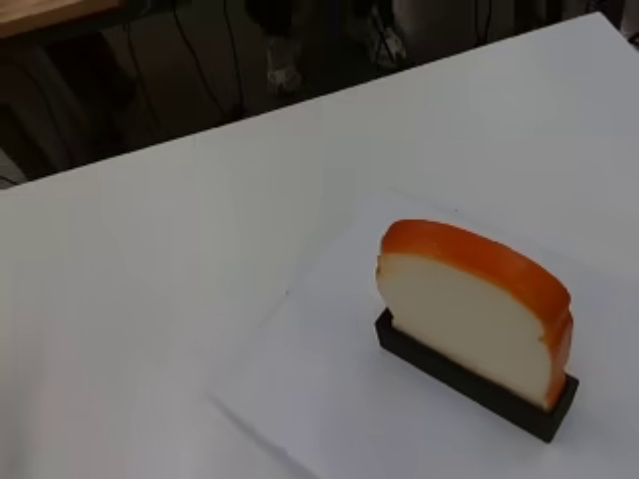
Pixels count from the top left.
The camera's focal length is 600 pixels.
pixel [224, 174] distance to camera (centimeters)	68.6
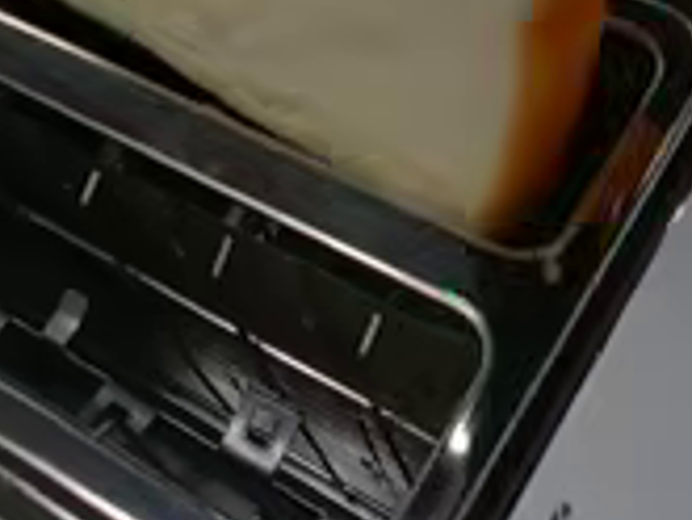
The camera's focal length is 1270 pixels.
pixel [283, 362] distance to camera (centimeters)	19.0
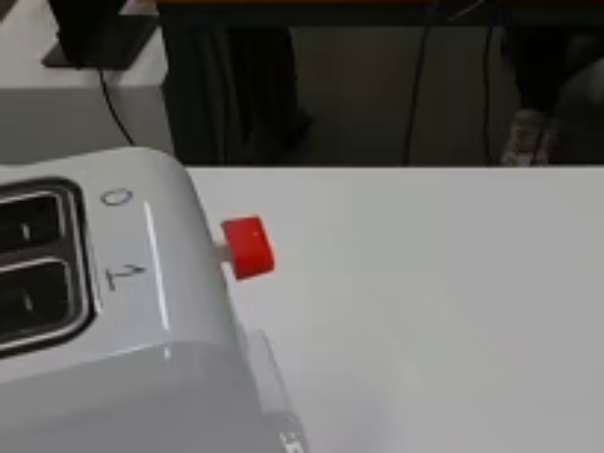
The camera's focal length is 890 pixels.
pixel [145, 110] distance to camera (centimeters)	154.8
